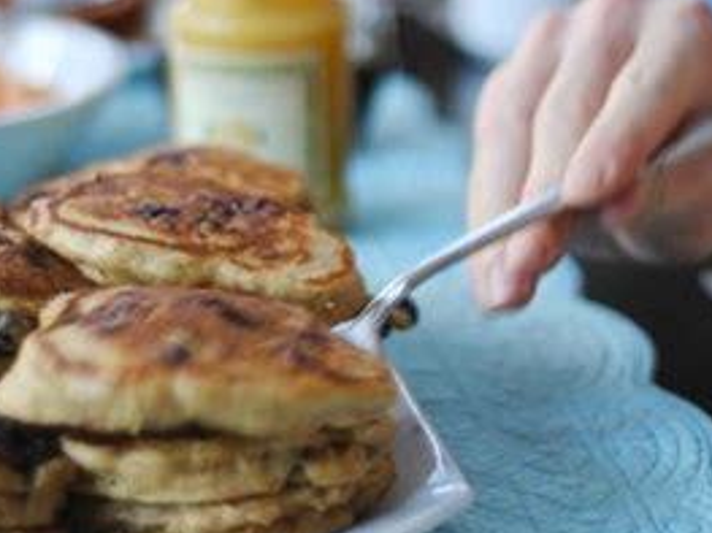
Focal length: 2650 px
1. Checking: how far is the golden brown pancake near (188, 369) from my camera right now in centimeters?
65.6 cm
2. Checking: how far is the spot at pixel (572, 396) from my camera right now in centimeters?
81.5 cm
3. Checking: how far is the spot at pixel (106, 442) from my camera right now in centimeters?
66.1 cm
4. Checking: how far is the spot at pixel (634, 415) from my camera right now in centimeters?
79.6 cm
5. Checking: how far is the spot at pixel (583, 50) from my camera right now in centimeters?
83.2 cm
